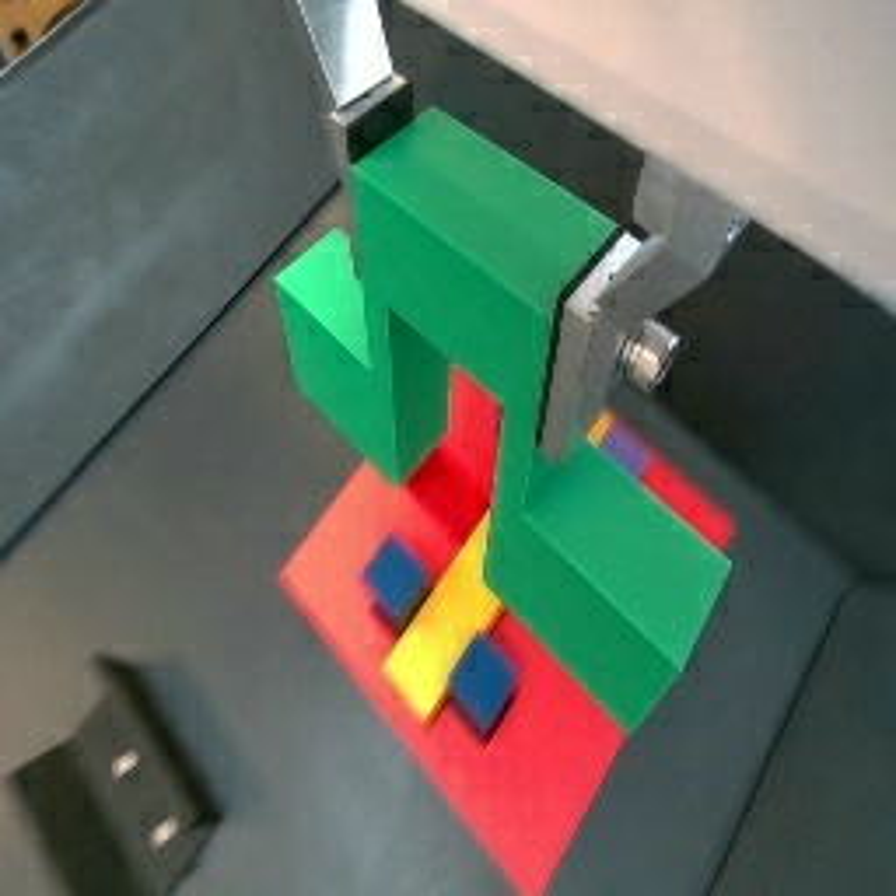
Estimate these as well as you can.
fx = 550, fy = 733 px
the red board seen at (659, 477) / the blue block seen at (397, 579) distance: 0.202m
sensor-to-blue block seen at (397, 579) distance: 0.329m
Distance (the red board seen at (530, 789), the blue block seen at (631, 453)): 0.170m
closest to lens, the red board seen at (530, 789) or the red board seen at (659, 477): The red board seen at (530, 789)
